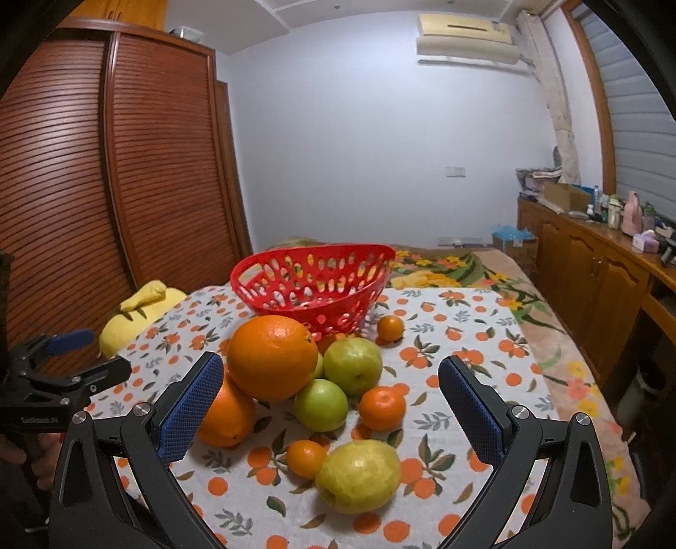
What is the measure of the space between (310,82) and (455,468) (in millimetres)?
2491

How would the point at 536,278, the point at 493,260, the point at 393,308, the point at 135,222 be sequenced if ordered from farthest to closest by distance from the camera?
the point at 536,278
the point at 493,260
the point at 135,222
the point at 393,308

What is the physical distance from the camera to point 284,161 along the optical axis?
7.109 feet

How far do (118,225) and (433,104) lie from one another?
7.280 ft

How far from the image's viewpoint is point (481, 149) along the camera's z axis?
1.68 m

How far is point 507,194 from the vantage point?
1.77 m

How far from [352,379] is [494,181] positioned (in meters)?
2.24

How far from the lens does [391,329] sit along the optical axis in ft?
1.10

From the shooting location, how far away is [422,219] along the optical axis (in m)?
2.10

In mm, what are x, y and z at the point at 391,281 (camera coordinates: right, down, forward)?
(272, 4, 1147)

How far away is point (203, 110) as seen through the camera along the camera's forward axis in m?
1.05

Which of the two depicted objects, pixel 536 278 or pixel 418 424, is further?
pixel 536 278

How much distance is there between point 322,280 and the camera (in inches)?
19.27

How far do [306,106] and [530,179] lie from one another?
1.96 meters

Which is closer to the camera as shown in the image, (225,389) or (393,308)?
(225,389)

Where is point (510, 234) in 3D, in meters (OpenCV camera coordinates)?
(1.320, -0.337, 1.571)

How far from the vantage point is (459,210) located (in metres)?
1.97

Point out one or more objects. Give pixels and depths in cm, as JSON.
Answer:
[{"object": "red perforated plastic basket", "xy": [313, 285], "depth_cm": 48.1}, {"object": "small mandarin", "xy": [382, 408], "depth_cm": 20.9}, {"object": "orange-printed white tablecloth", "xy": [456, 346], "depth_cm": 31.0}, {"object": "yellow-green pear-like fruit", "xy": [359, 471], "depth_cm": 13.5}]
